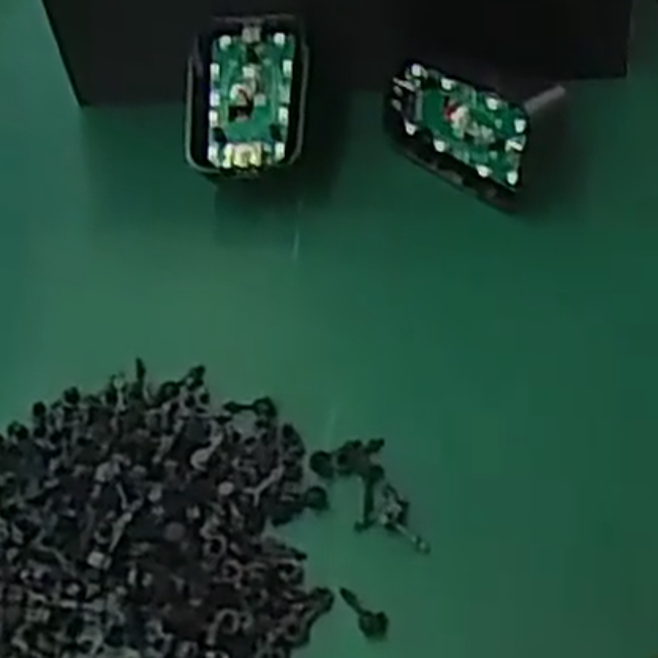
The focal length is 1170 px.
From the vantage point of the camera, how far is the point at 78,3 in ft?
1.478

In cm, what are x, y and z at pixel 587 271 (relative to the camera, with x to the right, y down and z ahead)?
(9.9, -2.2, 44.0)

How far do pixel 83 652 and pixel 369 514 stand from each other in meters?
0.086

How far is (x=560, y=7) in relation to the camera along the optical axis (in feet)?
1.456

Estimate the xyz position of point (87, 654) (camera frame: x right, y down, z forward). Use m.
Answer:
(-0.064, 0.087, 0.331)

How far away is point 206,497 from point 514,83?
0.723ft

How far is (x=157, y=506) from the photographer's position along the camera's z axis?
350 mm

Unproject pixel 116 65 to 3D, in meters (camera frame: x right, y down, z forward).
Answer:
(-0.084, -0.105, 0.472)

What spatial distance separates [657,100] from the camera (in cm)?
46.3

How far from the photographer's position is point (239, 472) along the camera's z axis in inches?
14.15

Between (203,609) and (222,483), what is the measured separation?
1.63 inches

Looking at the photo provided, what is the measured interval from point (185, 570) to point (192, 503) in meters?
0.022

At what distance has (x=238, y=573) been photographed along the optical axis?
1.103ft

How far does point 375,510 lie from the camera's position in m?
0.351

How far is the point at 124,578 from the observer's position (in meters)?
0.337

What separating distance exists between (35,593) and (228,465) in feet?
0.208

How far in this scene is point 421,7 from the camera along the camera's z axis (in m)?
0.448
